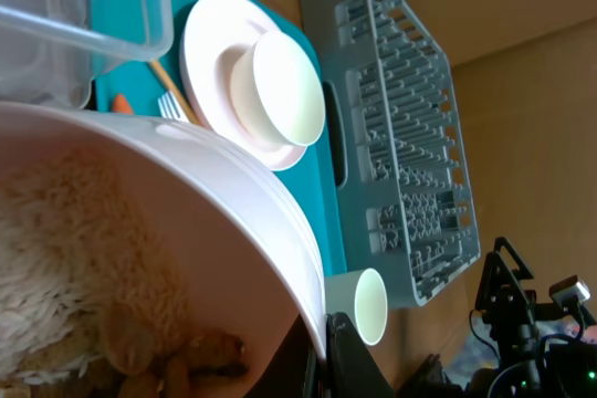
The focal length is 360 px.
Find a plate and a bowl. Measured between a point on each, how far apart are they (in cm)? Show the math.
Plate: at (228, 23), depth ≈ 36.7 cm
Bowl: at (274, 82), depth ≈ 35.8 cm
Gap across the image ≈ 8.1 cm
Depth gap = 36.7 - 35.8 = 0.9 cm
Total distance = √(gap across the image² + depth gap²) = √(8.1² + 0.9²) = 8.1 cm
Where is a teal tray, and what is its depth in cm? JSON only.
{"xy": [306, 178], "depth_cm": 45.7}
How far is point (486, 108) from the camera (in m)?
1.07
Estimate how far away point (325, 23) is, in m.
0.51
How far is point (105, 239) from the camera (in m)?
0.12
